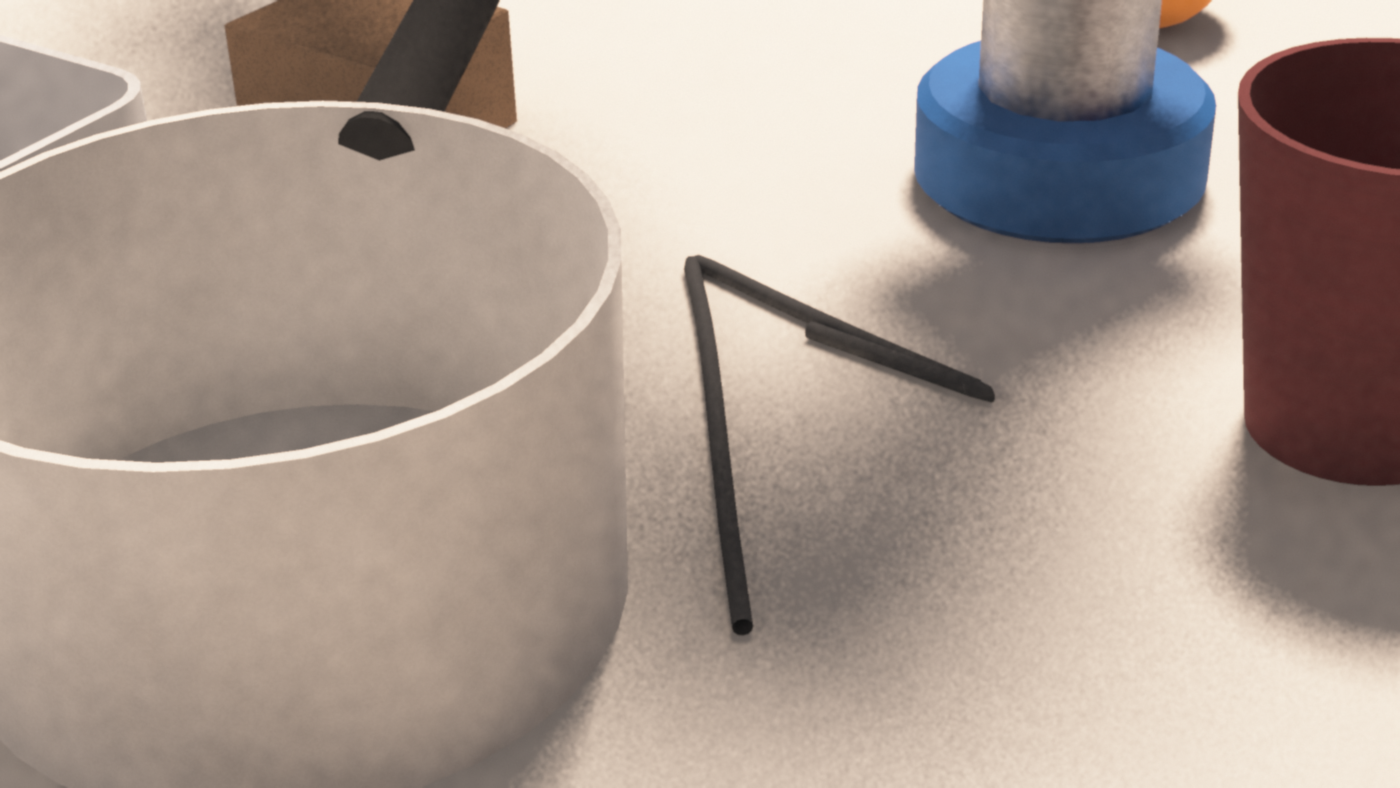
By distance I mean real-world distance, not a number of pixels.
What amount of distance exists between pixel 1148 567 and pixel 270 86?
1.186 feet

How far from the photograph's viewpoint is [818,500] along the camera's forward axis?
561mm

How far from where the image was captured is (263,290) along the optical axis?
57.8 cm

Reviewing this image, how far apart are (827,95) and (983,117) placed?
11.1 cm

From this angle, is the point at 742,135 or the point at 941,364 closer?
the point at 941,364

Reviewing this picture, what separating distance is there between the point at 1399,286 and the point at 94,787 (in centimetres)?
33.0

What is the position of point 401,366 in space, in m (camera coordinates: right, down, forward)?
(-0.083, -0.008, 0.590)

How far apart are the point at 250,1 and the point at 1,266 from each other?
1.186 ft

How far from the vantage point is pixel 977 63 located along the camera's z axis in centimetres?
71.1

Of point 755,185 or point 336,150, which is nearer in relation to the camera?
point 336,150

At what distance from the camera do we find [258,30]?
72.6 cm

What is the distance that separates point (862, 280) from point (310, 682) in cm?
26.9

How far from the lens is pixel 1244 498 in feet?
1.83

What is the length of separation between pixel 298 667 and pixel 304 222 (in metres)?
0.17

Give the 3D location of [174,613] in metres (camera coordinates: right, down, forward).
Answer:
(-0.107, 0.045, 0.432)

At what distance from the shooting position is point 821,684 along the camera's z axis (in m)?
0.50

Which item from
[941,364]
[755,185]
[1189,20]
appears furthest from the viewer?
[1189,20]

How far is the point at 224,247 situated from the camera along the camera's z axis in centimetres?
56.9

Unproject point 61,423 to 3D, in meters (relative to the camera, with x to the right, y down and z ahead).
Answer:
(-0.168, 0.008, 0.559)

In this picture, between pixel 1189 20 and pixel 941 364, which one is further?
pixel 1189 20

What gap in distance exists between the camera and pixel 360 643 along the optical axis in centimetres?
44.4

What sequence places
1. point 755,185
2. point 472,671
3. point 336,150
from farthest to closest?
1. point 755,185
2. point 336,150
3. point 472,671

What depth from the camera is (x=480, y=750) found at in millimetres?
477
